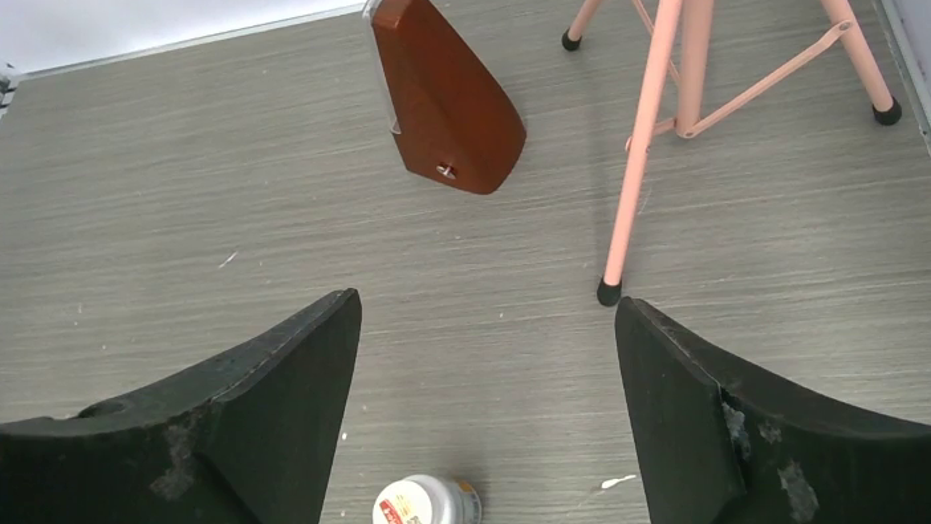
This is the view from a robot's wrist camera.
What is the depth gap between the gripper fingertips and the brown metronome, along the approach direction only (millimeters)?
=> 305mm
Horizontally speaking, is the brown metronome right of the tool tip?
=> No
What's the distance from the claw tips to the white pill bottle (millimeters)?
=> 264mm
